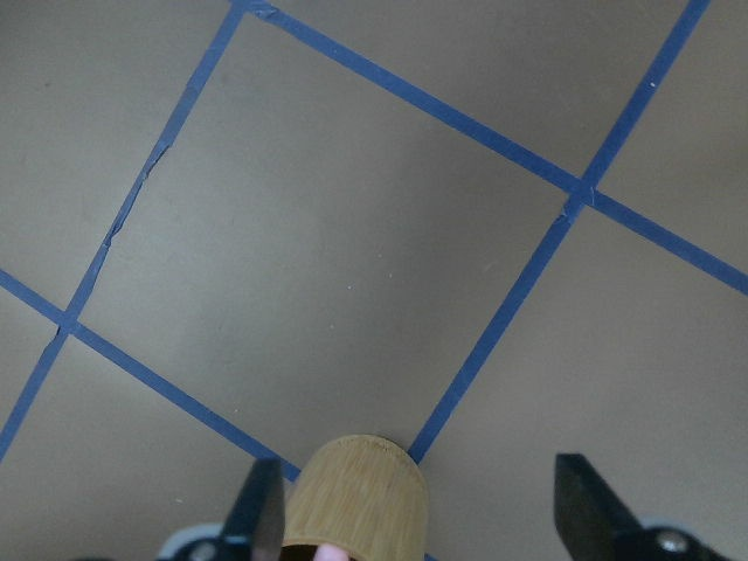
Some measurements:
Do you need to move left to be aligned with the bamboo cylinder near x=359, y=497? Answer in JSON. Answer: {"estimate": true}
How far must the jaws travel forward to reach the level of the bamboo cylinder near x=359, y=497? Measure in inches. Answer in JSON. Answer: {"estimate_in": 3.4}
